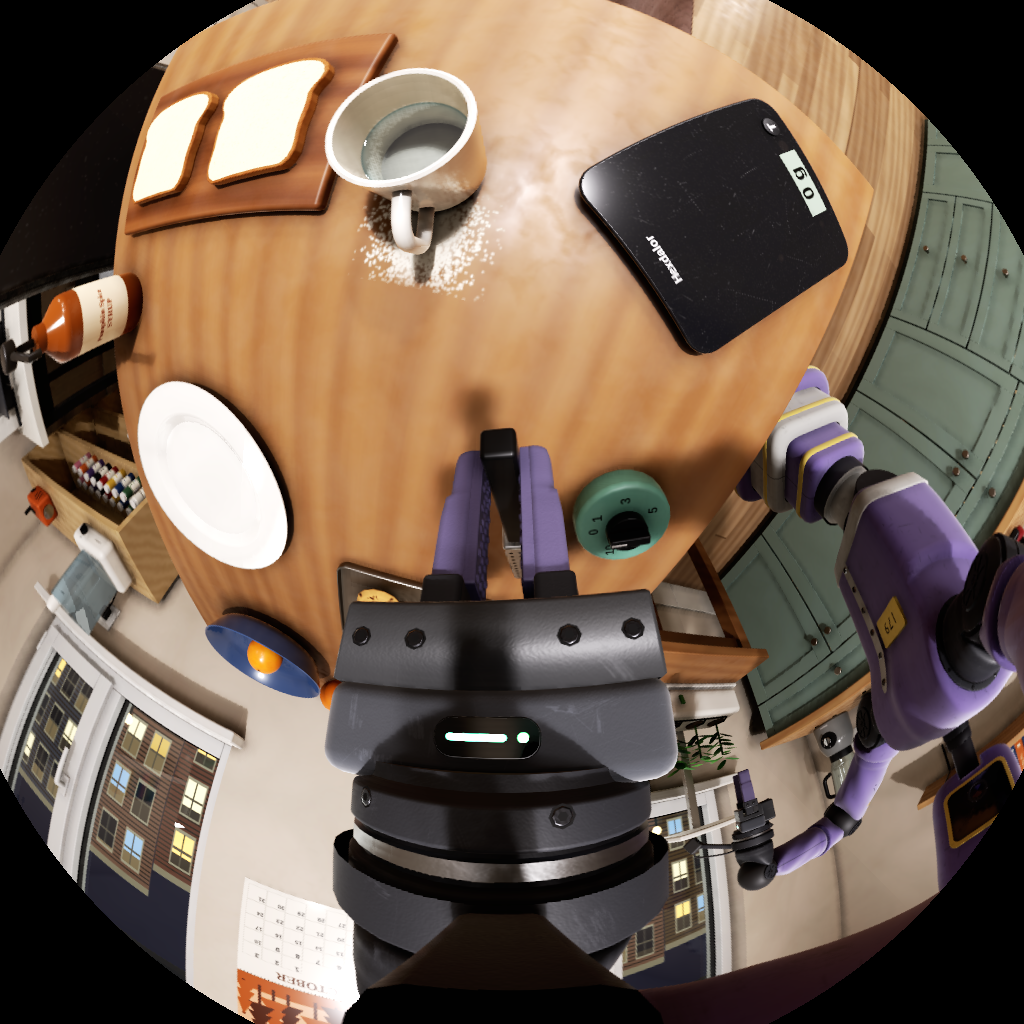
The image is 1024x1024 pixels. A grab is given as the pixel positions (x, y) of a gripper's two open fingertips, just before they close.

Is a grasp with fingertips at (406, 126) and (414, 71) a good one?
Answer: Yes

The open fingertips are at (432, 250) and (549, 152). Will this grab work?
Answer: No

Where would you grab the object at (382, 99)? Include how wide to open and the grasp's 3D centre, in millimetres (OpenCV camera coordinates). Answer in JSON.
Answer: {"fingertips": [[357, 198], [493, 120]], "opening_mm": 90, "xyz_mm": [-50, -198, 114]}

